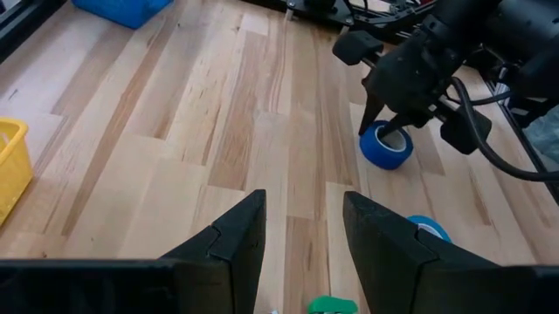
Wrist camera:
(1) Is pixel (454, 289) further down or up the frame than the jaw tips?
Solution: Down.
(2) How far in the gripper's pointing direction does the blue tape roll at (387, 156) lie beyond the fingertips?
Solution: Approximately 229 mm.
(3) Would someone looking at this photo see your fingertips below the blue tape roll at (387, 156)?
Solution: Yes.
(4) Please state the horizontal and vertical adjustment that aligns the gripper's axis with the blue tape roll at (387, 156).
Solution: Right 118 mm, down 59 mm.
